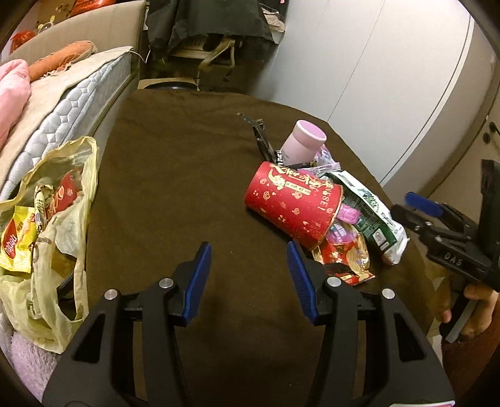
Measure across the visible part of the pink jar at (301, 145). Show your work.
True size ≈ 4.6 cm
Opposite edges: (287, 137), (315, 154)
Size in the image = √((315 - 287)² + (154 - 137)²) = 33 px
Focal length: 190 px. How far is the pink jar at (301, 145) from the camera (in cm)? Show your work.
Depth = focal length × true size / size in the image = 190 × 4.6 / 33 = 26.5 cm
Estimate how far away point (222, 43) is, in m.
0.75
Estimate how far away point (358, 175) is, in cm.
36.2
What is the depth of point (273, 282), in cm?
16.3
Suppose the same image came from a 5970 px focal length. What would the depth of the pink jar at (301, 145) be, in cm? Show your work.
Depth = focal length × true size / size in the image = 5970 × 4.6 / 33 = 832.2 cm
